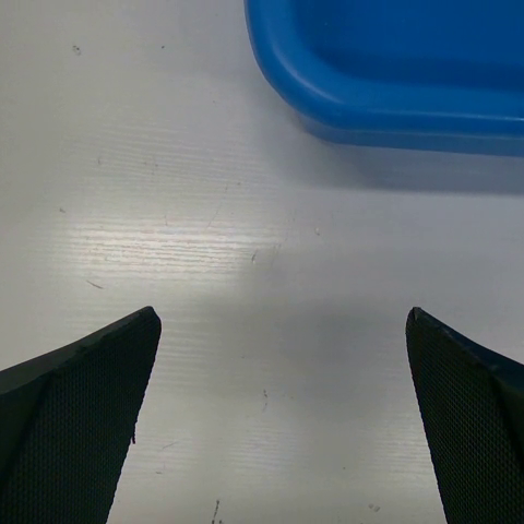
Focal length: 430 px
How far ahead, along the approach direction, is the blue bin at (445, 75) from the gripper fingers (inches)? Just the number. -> 9.4
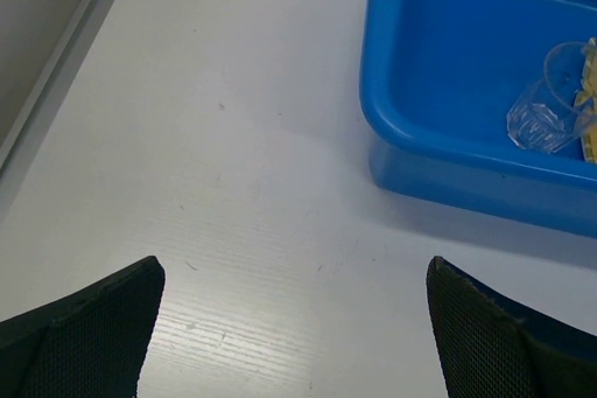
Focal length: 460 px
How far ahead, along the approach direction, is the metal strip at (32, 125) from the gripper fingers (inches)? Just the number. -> 10.6
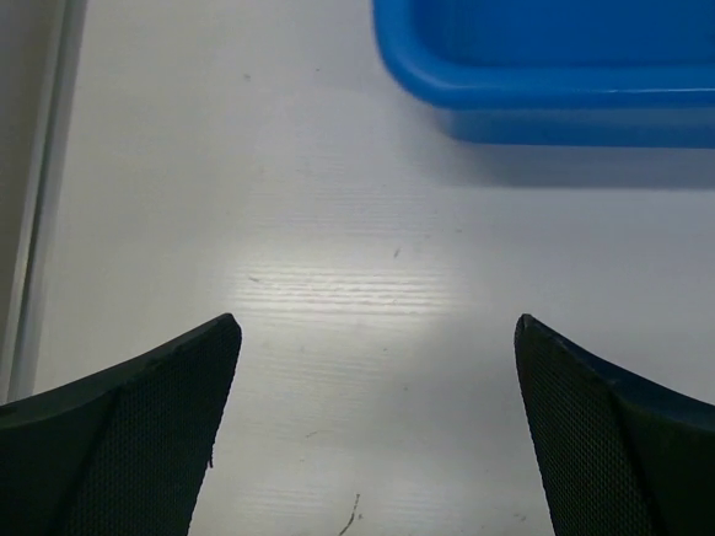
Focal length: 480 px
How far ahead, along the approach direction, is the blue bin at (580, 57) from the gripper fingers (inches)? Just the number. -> 11.2
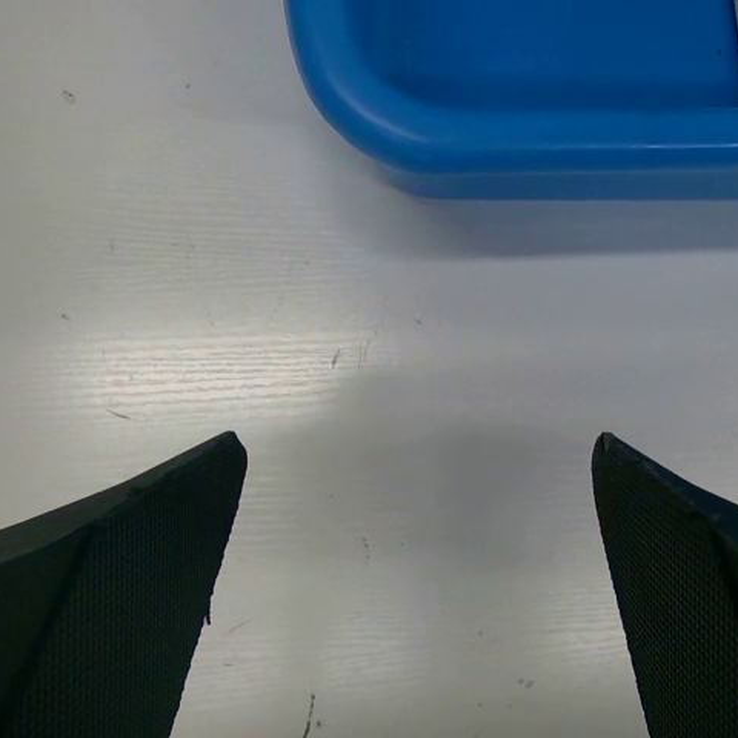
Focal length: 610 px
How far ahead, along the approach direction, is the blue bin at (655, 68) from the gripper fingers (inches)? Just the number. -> 11.2
